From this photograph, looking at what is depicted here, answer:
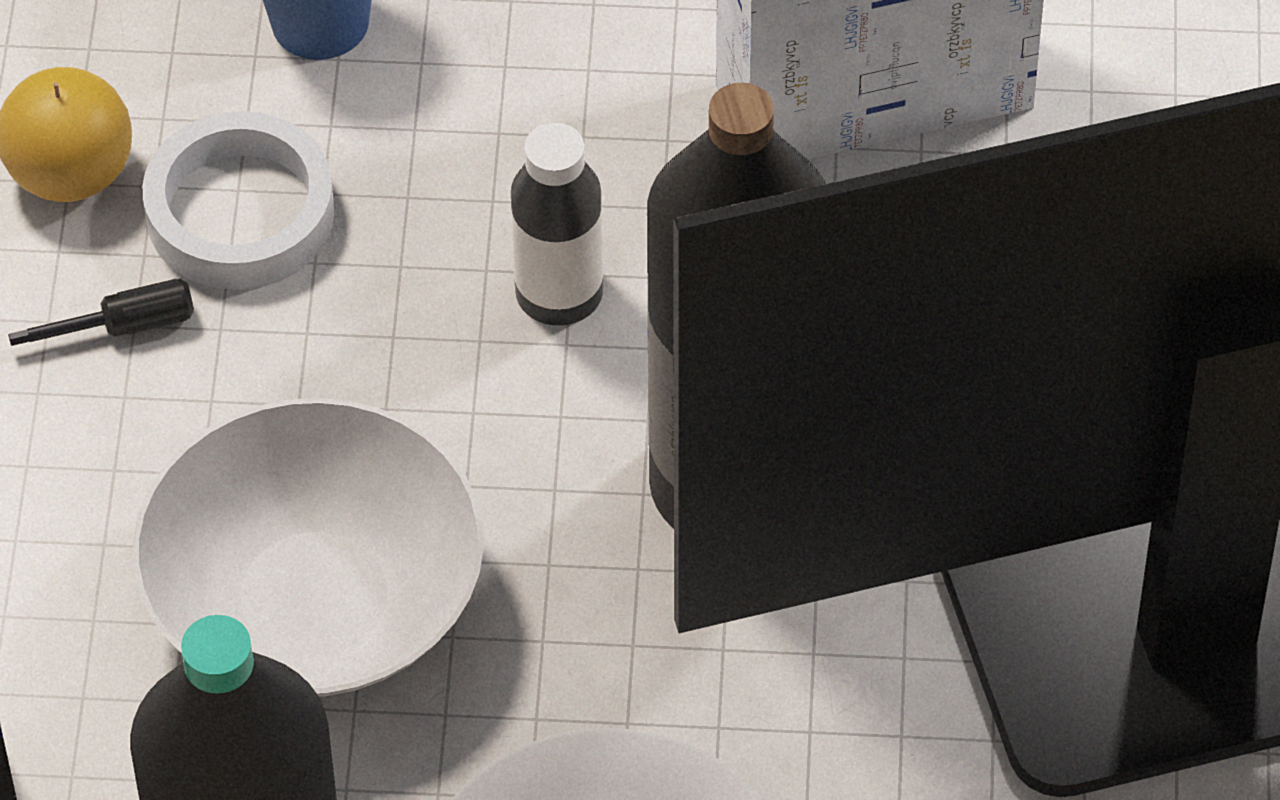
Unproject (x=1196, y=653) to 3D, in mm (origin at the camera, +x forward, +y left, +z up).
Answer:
(2523, -276, -126)

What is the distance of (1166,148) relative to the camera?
220.4 cm

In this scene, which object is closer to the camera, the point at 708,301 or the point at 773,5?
the point at 708,301

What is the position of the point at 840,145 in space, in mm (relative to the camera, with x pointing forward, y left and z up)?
(2712, -107, 136)

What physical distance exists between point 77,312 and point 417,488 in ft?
0.737

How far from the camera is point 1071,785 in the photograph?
2.488 m

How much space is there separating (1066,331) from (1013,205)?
0.367ft

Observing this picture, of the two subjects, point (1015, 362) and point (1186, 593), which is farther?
point (1186, 593)

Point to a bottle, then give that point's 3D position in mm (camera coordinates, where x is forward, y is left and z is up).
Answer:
(557,228), at (2584, 42, 87)

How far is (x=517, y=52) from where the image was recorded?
9.044 ft

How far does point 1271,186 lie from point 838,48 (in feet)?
1.435

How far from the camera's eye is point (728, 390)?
7.437ft

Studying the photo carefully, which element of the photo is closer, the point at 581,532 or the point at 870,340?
the point at 870,340

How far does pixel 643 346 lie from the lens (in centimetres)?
264.7

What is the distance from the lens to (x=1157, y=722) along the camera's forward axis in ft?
8.225

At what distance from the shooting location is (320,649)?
2540mm

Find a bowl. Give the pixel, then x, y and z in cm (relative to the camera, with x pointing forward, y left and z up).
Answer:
(313, 538), at (257.7, 16.5, -7.0)

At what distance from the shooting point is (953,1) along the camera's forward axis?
2.635m

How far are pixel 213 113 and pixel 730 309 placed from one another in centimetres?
59.6
